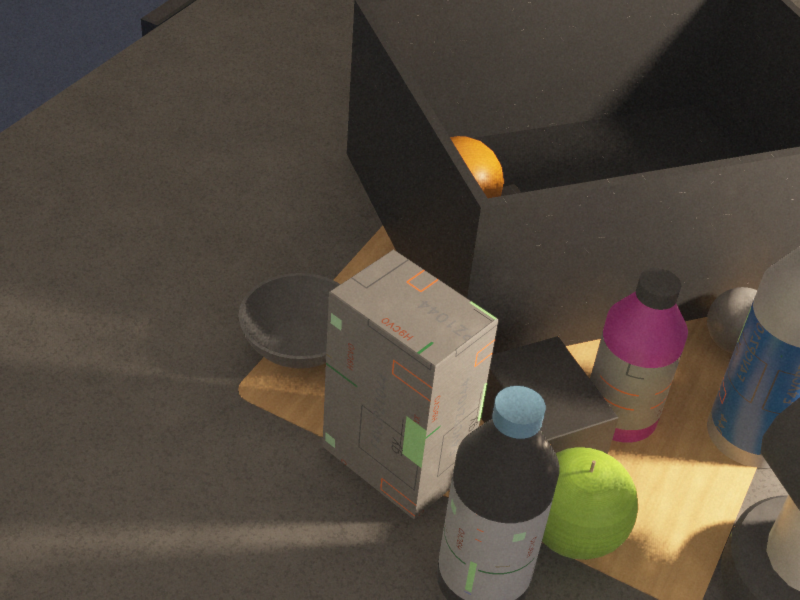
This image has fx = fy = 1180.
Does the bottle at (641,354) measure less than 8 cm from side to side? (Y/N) Y
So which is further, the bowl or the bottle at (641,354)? the bowl
